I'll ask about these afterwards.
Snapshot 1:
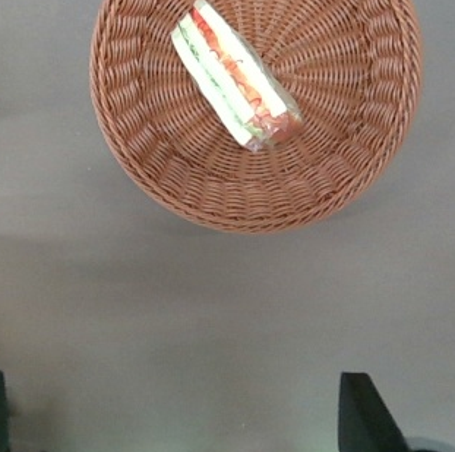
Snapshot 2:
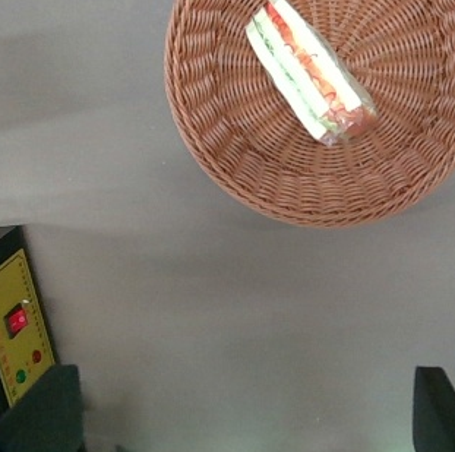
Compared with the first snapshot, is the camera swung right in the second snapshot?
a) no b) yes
a)
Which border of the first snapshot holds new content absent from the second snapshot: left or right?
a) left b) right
b)
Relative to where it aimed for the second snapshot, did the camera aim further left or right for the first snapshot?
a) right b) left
a)
